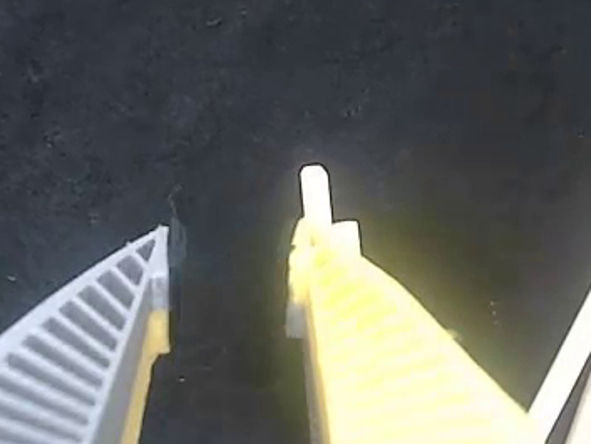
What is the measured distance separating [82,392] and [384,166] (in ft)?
0.296

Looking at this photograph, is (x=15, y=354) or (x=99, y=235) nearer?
(x=15, y=354)

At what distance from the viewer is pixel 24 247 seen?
153 millimetres

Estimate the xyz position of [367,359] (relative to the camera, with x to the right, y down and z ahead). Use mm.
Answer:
(9, 18, 103)

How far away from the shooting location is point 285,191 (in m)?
0.161

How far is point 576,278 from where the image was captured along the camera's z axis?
176mm

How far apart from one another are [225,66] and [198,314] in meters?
0.052

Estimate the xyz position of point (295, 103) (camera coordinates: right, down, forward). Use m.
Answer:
(0.000, -0.025, 0.159)

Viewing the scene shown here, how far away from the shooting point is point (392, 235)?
167 mm

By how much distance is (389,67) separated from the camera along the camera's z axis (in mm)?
162

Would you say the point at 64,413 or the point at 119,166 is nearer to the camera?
the point at 64,413

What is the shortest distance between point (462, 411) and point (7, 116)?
10.5 centimetres

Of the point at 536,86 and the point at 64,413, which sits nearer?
the point at 64,413

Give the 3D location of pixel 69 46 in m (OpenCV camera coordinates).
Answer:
(-0.046, -0.035, 0.149)

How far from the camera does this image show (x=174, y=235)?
0.158 m

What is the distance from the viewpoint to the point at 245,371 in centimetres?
16.5

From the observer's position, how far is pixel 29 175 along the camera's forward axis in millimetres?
151

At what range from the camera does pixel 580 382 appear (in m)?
0.182

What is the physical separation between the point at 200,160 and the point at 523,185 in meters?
0.072

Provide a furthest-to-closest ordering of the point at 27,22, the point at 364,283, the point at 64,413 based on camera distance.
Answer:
the point at 27,22 → the point at 364,283 → the point at 64,413

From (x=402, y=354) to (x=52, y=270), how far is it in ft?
0.268

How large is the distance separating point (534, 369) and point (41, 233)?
0.366ft

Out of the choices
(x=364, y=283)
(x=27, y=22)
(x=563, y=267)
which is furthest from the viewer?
(x=563, y=267)
